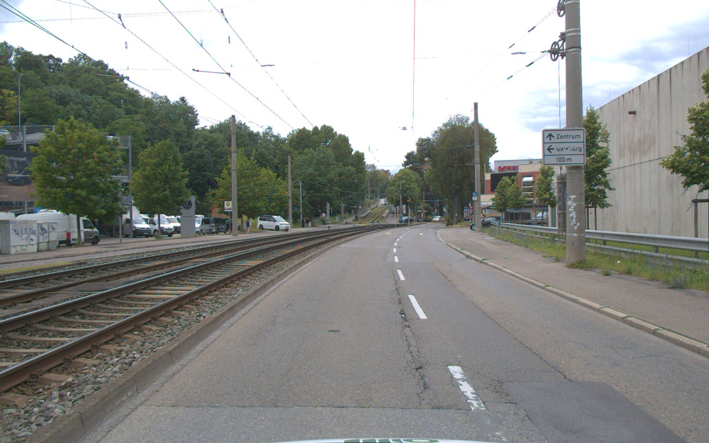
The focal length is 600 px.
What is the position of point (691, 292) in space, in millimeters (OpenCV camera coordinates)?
(6281, 1347, 11316)

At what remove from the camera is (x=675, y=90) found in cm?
2569

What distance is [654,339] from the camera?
7956 mm

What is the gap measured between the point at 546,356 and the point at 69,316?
712cm

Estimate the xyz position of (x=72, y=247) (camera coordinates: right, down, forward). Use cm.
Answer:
(-1696, 164, 3513)

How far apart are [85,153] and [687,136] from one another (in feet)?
111

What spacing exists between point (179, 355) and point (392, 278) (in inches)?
382

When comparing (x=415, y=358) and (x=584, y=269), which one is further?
(x=584, y=269)

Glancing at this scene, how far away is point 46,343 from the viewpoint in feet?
25.0

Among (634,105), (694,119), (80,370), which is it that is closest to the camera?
(80,370)

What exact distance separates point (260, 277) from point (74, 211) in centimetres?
2666

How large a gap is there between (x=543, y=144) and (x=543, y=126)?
481mm

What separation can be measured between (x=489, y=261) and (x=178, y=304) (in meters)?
12.5

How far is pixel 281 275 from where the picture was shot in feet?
46.8

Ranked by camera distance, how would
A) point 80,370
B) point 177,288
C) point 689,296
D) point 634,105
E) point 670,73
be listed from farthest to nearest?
point 634,105, point 670,73, point 177,288, point 689,296, point 80,370

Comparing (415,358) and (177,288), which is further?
(177,288)

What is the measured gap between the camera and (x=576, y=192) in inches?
1007

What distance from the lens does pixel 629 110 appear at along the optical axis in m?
30.8

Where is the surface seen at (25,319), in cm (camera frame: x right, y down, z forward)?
(-456, 131, 812)

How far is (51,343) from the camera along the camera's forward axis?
7.56 meters

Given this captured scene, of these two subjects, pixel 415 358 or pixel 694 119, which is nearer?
pixel 415 358

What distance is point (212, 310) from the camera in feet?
31.1

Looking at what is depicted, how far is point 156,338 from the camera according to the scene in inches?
296
